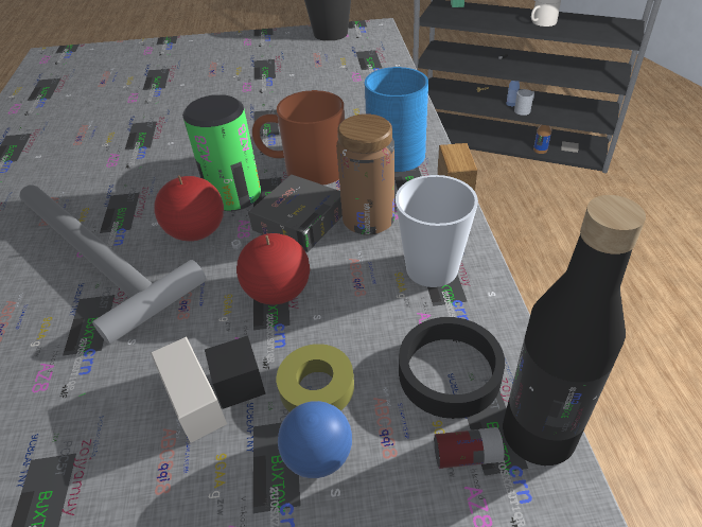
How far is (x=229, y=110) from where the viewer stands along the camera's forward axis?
0.618 metres

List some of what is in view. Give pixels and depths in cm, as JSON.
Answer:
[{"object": "mug", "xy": [306, 140], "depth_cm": 67.2}, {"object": "ball", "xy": [314, 439], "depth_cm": 40.7}, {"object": "can", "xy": [224, 148], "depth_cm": 62.6}, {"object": "block", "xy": [188, 389], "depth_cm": 46.1}]

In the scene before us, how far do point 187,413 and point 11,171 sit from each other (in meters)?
0.523

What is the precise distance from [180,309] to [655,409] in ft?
4.593

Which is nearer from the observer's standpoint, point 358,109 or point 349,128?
point 349,128

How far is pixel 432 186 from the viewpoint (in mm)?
567

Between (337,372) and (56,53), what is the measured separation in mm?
899

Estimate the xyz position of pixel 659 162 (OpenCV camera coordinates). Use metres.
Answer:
(1.290, -0.422, 2.304)

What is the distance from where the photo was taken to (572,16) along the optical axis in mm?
2133

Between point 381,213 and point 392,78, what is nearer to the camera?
point 381,213

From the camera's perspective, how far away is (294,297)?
560 mm

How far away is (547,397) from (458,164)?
34.6 cm

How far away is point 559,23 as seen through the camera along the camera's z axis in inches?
82.20

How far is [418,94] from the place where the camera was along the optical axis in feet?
2.179

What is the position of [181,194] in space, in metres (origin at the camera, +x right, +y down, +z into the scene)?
(-0.179, -0.073, 0.608)

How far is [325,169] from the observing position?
2.303 feet

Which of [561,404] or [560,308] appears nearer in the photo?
[560,308]

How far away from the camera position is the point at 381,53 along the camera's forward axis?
0.989m
